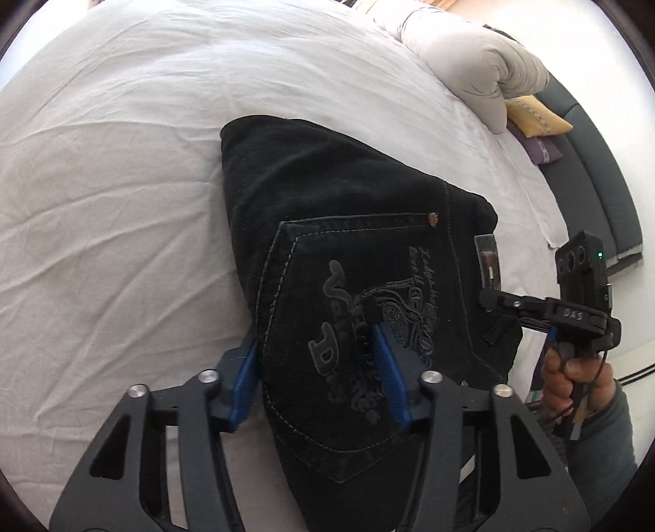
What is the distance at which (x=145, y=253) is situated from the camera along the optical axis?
12.6 cm

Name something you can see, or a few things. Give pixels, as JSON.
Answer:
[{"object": "folded black pants", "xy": [368, 254]}]

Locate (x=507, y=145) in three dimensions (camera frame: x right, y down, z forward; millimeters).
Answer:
(864, -575, 869)

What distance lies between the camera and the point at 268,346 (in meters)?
0.106

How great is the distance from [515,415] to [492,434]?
11 mm

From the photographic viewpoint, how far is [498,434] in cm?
4.6

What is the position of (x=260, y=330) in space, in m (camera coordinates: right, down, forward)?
(-0.029, 0.028, 0.107)

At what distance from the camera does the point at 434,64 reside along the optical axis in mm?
647

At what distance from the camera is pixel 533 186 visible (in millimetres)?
886

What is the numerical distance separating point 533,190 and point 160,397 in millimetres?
1405

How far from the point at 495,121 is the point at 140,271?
1196mm

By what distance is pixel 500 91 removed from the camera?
62.3 centimetres

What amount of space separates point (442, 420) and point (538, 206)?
4.384 feet

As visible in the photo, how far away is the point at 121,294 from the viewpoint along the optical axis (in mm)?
112

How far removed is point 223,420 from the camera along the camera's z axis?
0.061m
